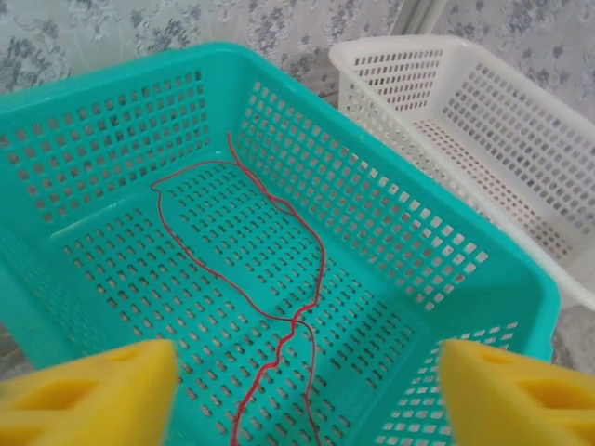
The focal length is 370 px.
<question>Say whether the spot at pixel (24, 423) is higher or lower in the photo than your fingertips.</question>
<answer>lower</answer>
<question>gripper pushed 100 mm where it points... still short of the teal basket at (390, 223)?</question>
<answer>yes</answer>
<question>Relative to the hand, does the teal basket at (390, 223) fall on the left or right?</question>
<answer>right</answer>
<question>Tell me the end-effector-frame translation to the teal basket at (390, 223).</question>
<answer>right 72 mm, down 62 mm, forward 212 mm</answer>
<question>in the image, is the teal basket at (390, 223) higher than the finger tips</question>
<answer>yes</answer>
